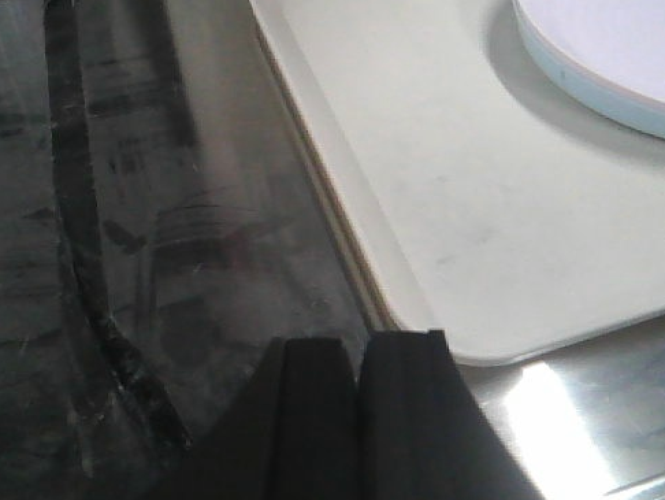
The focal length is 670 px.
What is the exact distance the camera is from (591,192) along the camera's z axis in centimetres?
28.0

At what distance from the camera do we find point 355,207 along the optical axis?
273mm

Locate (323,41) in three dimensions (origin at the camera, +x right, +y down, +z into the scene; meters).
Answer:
(-0.004, -0.108, 0.346)

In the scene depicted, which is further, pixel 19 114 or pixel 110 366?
pixel 19 114

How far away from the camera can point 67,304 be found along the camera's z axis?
25.1 cm

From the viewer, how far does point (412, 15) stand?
360 millimetres

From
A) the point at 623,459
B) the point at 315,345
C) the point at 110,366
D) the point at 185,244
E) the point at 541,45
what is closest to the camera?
the point at 315,345

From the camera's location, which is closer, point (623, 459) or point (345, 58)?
point (623, 459)

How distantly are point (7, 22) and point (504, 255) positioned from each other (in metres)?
0.289

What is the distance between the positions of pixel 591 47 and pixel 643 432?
0.194m

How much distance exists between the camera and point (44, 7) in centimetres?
37.2

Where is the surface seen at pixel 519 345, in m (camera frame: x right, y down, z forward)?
(0.065, 0.033, 0.235)

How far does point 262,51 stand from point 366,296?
16.0 cm

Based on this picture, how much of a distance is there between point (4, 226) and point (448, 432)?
23.7 centimetres

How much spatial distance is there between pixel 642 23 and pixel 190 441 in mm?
295

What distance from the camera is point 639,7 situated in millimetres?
349

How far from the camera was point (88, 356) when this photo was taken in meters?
0.238

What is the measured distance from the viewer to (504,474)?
0.080m

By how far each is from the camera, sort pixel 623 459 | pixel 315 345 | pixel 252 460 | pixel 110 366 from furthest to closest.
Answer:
pixel 110 366 > pixel 623 459 > pixel 315 345 > pixel 252 460

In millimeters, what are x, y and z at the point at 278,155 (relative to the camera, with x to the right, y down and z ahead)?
(-24, -42, 298)

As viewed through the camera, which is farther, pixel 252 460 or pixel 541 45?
pixel 541 45

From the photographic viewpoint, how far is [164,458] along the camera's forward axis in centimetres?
21.7

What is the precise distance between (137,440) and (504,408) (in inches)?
4.64
